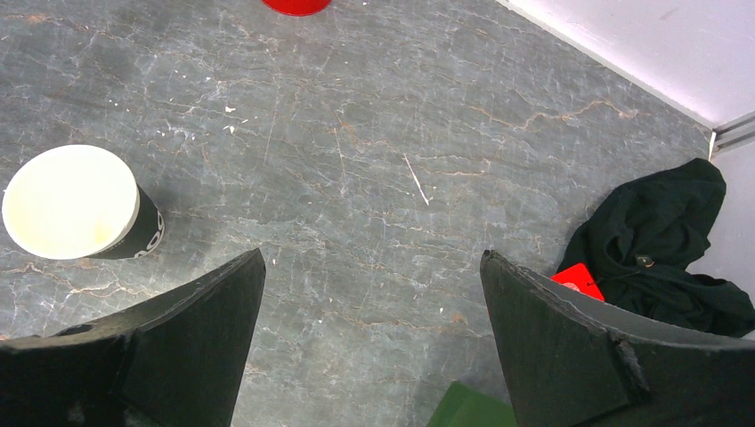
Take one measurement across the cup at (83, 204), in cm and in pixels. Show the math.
Actual size ≈ 8.7 cm
Edges: (83, 145), (83, 257)
Apparent size = 257 - 145 = 112 px
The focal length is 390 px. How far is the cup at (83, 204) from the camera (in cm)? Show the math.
Depth = focal length * actual size / apparent size = 390 * 8.7 / 112 = 30.3 cm
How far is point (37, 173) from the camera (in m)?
0.285
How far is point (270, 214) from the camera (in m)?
0.419
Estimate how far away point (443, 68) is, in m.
0.509
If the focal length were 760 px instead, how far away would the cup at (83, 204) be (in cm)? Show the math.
Depth = focal length * actual size / apparent size = 760 * 8.7 / 112 = 59.0 cm
